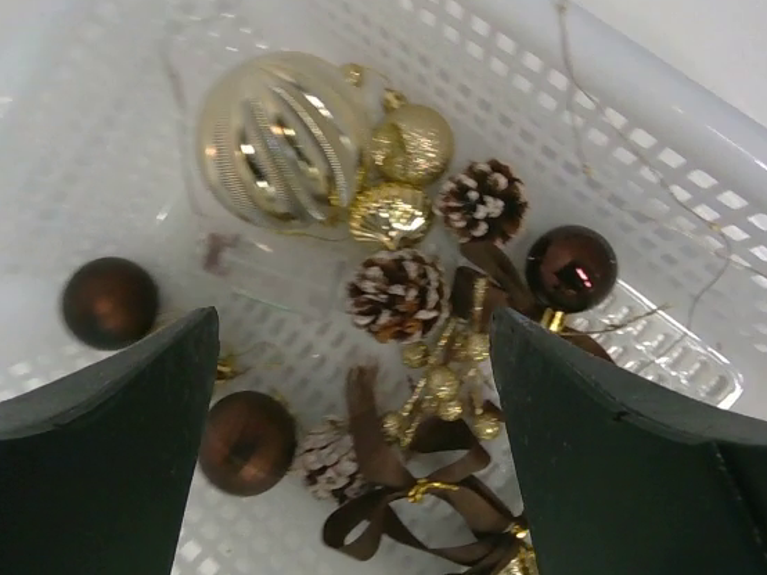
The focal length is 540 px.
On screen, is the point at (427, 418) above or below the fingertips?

Below.

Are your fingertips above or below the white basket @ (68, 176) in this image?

Below.

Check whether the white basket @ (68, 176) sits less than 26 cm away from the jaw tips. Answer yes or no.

Yes.

